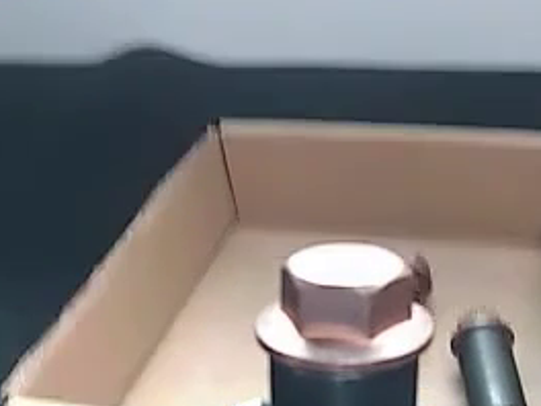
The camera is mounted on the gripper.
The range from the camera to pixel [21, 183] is 47.3 cm.
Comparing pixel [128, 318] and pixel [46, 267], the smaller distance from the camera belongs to pixel [128, 318].
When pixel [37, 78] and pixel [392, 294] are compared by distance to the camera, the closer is pixel [392, 294].
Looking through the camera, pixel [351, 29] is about 49.1 cm away.
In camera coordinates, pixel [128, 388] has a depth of 32.5 cm.
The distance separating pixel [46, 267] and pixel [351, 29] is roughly 19.9 cm.
